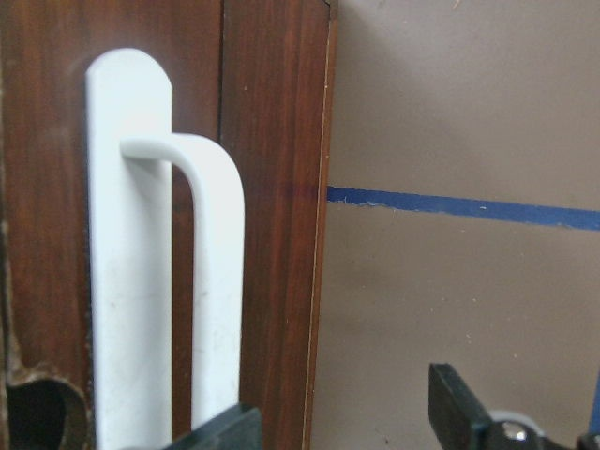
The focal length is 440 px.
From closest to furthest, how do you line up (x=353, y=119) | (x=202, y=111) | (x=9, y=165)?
1. (x=9, y=165)
2. (x=202, y=111)
3. (x=353, y=119)

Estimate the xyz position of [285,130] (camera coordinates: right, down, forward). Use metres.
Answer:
(-0.008, -0.046, 0.210)

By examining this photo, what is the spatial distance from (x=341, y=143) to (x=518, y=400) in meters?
0.176

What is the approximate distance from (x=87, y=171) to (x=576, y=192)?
219mm

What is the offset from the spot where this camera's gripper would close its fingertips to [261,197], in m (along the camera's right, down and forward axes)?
(-0.030, -0.071, 0.035)

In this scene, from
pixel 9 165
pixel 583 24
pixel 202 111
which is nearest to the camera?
pixel 9 165

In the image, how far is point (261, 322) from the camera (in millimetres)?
210

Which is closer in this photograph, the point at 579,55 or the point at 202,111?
the point at 202,111

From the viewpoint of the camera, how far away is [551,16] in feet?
0.696

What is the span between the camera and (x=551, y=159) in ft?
0.719

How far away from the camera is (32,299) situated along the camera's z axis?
0.101m

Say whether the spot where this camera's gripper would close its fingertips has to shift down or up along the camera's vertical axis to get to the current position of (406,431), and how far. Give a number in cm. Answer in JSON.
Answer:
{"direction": "down", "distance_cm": 6.9}

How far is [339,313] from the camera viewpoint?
27.7cm

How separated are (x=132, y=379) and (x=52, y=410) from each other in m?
0.021

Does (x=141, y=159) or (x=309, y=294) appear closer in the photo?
(x=141, y=159)

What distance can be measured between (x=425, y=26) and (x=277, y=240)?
142 mm

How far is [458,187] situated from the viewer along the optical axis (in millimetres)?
239

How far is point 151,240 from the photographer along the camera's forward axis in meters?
0.125

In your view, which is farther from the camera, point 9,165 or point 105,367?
point 105,367

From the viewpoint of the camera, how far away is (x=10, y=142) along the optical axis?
0.303ft

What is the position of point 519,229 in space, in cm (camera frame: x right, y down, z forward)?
(11.5, 0.1, 22.9)

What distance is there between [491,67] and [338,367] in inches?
7.78

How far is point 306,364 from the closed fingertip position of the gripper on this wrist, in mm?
114

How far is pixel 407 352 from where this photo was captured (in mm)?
262

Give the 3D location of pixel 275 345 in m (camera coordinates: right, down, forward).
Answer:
(-0.014, 0.062, 0.227)

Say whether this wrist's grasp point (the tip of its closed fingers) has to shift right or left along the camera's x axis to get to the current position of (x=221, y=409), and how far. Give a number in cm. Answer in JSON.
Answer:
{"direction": "left", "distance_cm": 3.4}

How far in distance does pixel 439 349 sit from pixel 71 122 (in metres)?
0.223
